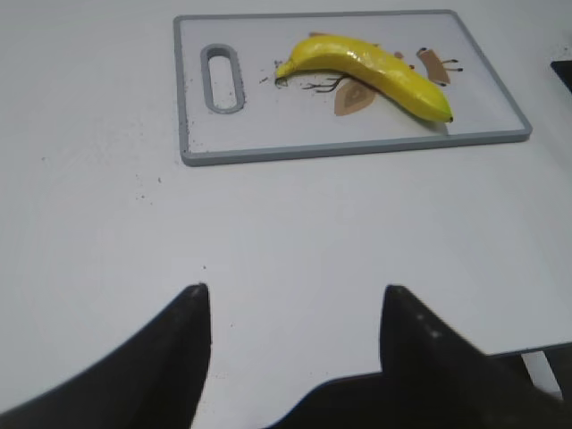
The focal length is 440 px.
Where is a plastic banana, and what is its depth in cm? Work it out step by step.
Location: (354, 57)
Endpoints: (292, 51), (442, 93)
Size in pixels = √((442 − 292)² + (93 − 51)²) = 156 px
Real size ≈ 16.1 cm
Depth = focal length × real size / size in pixels = 440 × 16.1 / 156 = 45.4 cm
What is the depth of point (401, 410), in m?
0.102
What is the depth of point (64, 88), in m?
0.466
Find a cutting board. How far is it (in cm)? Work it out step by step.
Location: (239, 116)
Endpoints: (178, 91), (496, 74)
Size in pixels = √((496 − 178)² + (91 − 74)²) = 318 px
Real size ≈ 35.7 cm
Depth = focal length × real size / size in pixels = 440 × 35.7 / 318 = 49.4 cm
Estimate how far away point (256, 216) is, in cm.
38.8
